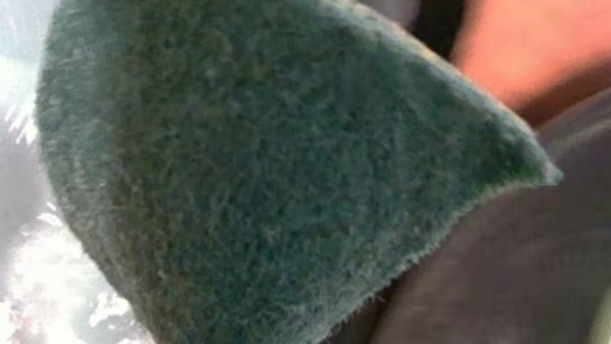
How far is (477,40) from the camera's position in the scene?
22.8 centimetres

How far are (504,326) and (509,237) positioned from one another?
37 mm

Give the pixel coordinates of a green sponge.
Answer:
(252, 192)

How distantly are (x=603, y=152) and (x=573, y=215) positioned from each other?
0.028 m

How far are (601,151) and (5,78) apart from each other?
0.761 ft

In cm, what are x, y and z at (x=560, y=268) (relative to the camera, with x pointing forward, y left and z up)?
(23.7, -10.3, -4.0)

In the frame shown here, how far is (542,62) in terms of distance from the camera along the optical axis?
23.8 cm

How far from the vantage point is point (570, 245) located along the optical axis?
0.238 meters

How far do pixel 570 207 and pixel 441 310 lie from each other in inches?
2.73

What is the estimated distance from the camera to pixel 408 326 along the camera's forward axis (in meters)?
0.215

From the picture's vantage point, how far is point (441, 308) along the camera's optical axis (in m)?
0.220

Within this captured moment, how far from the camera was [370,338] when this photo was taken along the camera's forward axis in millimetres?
210

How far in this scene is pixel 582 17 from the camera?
0.243m

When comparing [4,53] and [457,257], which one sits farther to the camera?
[457,257]

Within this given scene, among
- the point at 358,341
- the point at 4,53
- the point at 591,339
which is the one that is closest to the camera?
the point at 4,53

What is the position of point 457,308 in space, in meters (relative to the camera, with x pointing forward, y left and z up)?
(0.222, -0.059, -0.054)

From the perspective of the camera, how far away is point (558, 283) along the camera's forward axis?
237 mm

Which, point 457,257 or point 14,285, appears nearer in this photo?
point 14,285
